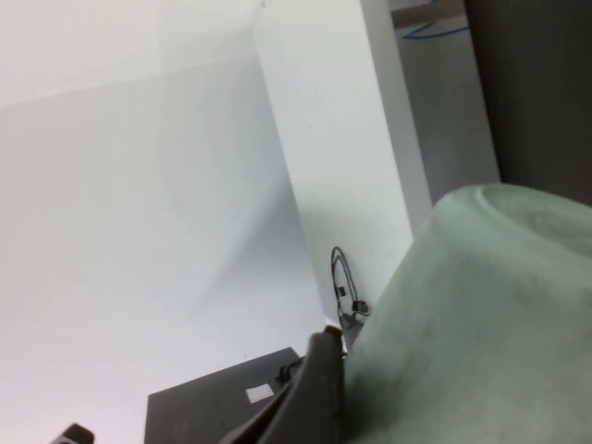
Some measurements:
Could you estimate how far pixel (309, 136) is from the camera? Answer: Pixel (309, 136) sits 73.2 centimeters from the camera.
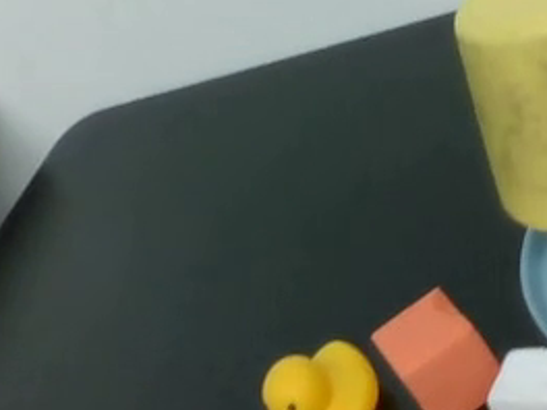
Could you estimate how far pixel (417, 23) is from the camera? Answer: Pixel (417, 23) sits 71.8 centimeters from the camera.
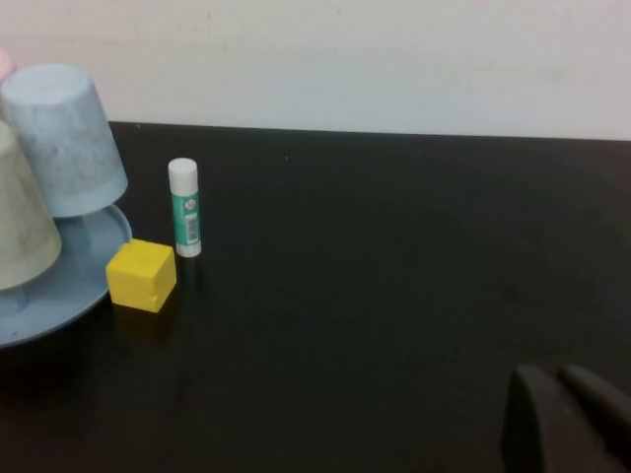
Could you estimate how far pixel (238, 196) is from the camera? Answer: Pixel (238, 196) sits 51.5 centimeters from the camera.
